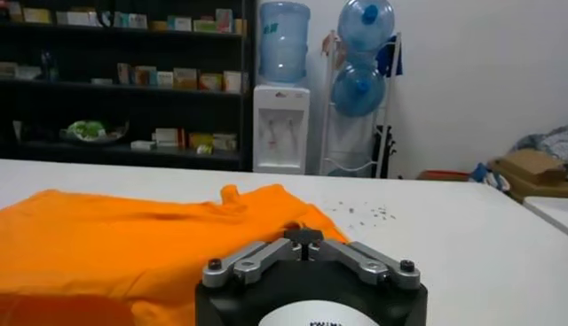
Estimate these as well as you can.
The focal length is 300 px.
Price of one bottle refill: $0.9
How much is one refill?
$0.9 per bottle
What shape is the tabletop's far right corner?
It is rounded.
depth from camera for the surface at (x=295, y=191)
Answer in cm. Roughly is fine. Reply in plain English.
The surface at (x=295, y=191) sits about 57 cm away.
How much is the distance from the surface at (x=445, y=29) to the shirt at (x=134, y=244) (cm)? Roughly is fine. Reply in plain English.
approx 198 cm
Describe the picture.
A robot gripper is over a white table with an orange garment on it, with a water dispenser, a rack of large bottles and dark shelves of small boxes behind.
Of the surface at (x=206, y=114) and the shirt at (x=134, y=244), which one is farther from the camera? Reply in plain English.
That's the surface at (x=206, y=114).
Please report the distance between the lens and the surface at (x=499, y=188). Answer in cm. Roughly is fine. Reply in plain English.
165 cm from the camera.
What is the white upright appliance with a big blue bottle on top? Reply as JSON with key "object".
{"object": "water dispenser"}
